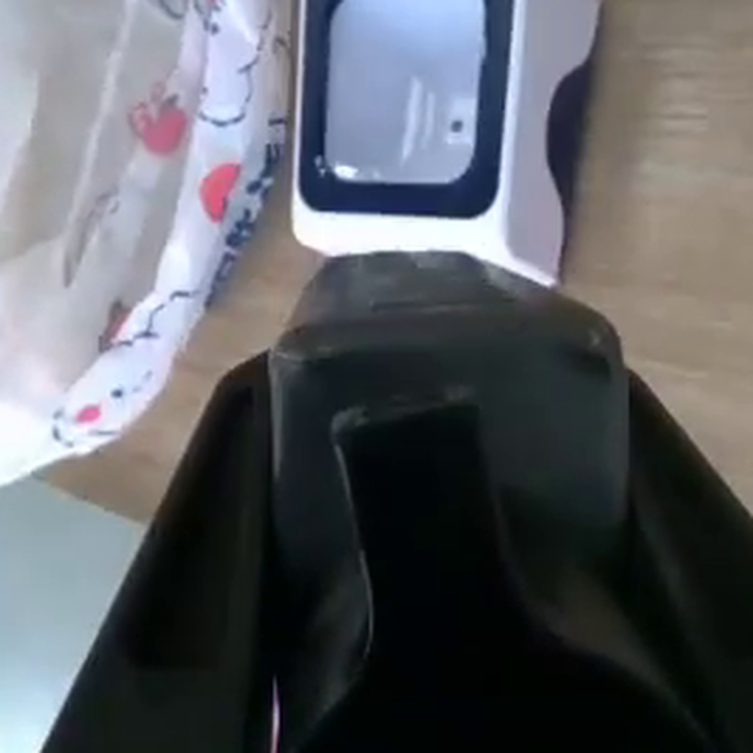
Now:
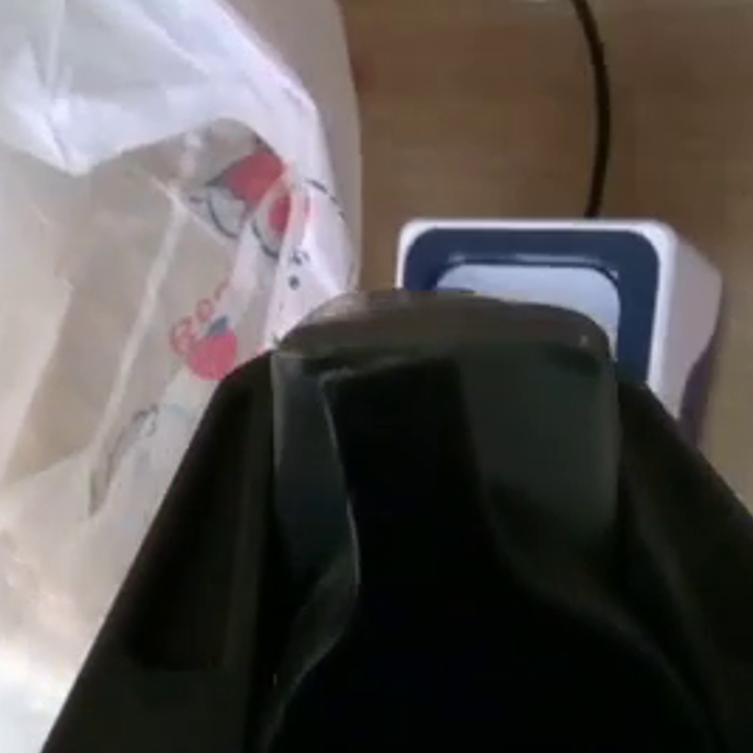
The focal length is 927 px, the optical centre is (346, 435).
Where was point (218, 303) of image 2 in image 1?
[169, 83]
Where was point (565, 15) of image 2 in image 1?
out of view
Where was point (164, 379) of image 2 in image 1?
[124, 160]
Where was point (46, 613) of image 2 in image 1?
[27, 377]
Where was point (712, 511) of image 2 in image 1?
on the gripper
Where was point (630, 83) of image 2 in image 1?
out of view
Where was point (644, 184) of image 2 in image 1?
out of view
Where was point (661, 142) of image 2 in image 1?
out of view
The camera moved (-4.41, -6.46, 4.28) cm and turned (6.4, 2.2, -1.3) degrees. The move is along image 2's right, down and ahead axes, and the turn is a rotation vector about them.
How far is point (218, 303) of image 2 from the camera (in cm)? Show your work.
Same point in image 1: (169, 83)
Lens distortion: small
Corrected for the turn = (169, 83) rotated by (-6.4, -2.2, 1.3) degrees = (145, 191)
Shift in y = 191 - 303 = -112 px
Pixels from centre = 191 - 435 = -244 px
Depth = (focal length × move down - pixels from centre × move ahead) / shift = (927 × (-6.46) - (-244) × 4.28) / (-112) = (-5988.42 - (-1044.32)) / (-112) = -4944.1 / (-112) = 44.1 cm
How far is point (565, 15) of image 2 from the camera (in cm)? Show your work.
Same point in image 1: out of view, so can't triangulate
Depth ≈ 35.5 cm
